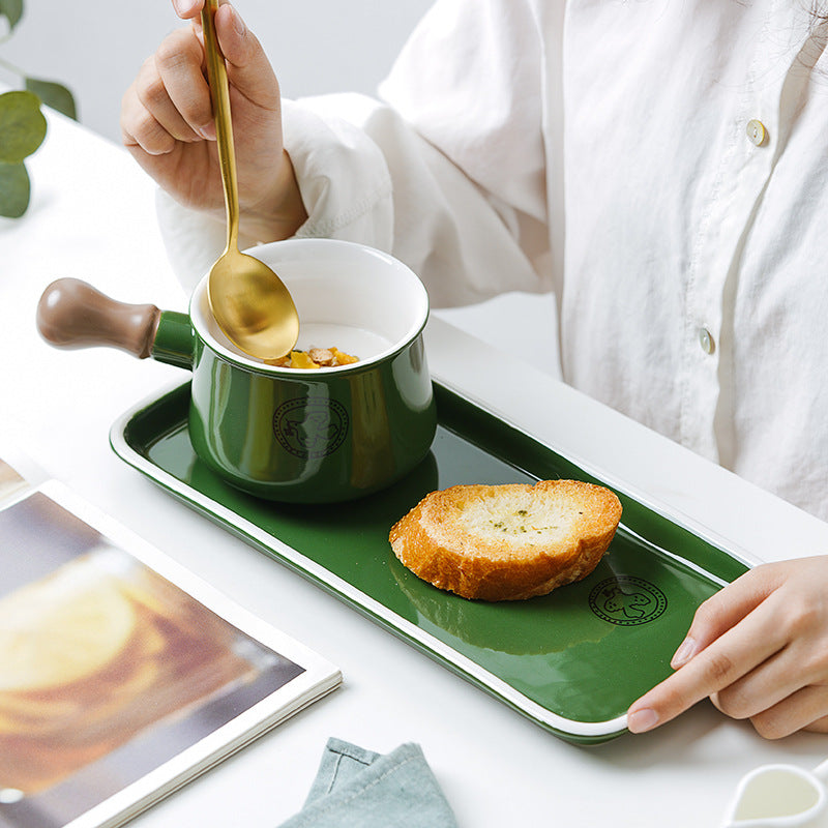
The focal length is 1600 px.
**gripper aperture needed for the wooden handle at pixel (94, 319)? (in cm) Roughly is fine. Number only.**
3

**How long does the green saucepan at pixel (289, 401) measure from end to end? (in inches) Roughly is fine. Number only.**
8

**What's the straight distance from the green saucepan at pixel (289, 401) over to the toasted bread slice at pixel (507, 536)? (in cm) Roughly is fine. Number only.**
12

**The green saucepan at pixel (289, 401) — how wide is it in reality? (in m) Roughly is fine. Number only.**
0.13

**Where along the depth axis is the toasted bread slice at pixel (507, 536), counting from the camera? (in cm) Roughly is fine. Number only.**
75

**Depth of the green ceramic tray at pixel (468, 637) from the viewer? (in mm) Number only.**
712

